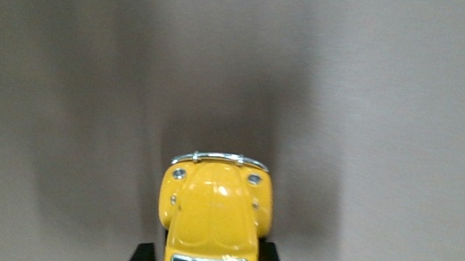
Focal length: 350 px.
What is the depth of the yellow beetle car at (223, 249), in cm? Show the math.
True size: about 3.5 cm
Opposite edges: (165, 249), (257, 249)
Apparent size = 257 - 165 = 92 px
Depth = focal length * true size / apparent size = 350 * 3.5 / 92 = 13.3 cm
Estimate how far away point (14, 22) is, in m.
0.155
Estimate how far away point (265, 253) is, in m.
0.144
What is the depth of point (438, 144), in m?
0.152
